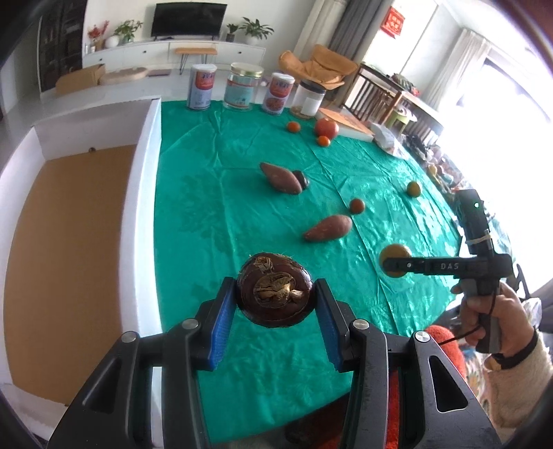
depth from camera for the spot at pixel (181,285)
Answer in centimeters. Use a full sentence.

Seen from the camera, the spot at pixel (181,285) lies at a depth of 23.8 centimeters.

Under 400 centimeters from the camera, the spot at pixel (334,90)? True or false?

True

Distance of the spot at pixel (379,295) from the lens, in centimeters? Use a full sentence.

The range from the camera to the spot at pixel (379,295) is 31.8 centimeters.

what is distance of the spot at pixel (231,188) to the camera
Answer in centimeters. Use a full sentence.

The camera sees the spot at pixel (231,188) at a depth of 34.8 centimeters.

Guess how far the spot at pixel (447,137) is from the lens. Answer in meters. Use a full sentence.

Looking through the camera, the spot at pixel (447,137) is about 2.163 meters away.

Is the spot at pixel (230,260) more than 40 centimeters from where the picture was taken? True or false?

False

